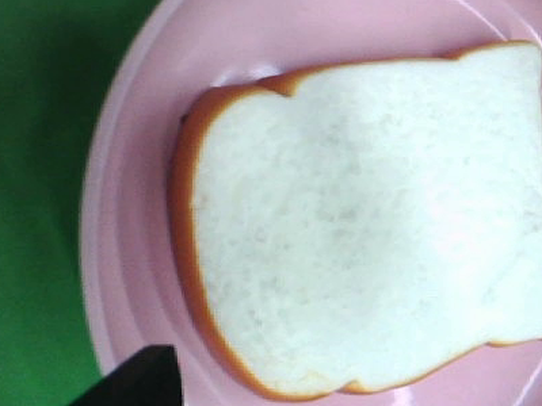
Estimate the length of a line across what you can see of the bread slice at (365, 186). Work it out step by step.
Real size ≈ 9.9 cm
Opposite edges: (349, 65), (392, 386)
Size in the image = √((392 − 349)² + (386 − 65)²) = 324 px
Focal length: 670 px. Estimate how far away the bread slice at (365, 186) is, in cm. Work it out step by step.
Depth = focal length × real size / size in the image = 670 × 9.9 / 324 = 20.5 cm
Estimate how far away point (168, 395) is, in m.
0.110
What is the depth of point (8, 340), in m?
0.176
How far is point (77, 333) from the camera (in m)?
0.185
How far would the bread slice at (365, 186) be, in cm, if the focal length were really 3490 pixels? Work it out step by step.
Depth = focal length × real size / size in the image = 3490 × 9.9 / 324 = 106.6 cm
